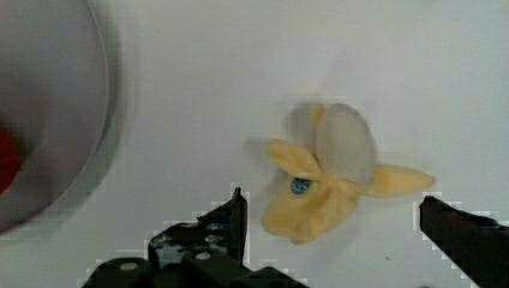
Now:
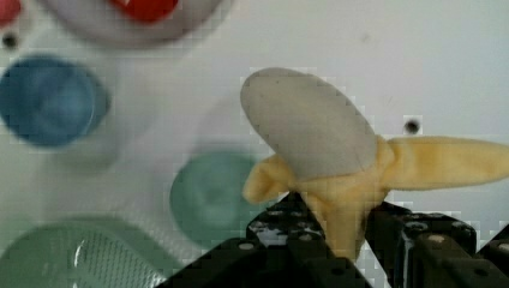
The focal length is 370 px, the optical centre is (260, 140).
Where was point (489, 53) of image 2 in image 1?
out of view
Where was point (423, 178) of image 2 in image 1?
moved
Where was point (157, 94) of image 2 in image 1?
out of view
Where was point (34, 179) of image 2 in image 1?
out of view
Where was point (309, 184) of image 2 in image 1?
moved
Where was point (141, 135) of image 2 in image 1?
out of view
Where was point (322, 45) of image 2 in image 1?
out of view
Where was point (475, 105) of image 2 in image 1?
out of view
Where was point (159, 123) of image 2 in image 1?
out of view
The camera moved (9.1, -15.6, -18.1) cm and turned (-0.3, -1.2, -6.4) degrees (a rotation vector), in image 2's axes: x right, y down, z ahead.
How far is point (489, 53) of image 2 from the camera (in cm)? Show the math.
Match in image 1: out of view, so can't triangulate
Depth ≈ 47.0 cm
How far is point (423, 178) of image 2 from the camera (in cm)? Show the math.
Match in image 1: it moved, so can't triangulate
Depth ≈ 17.1 cm
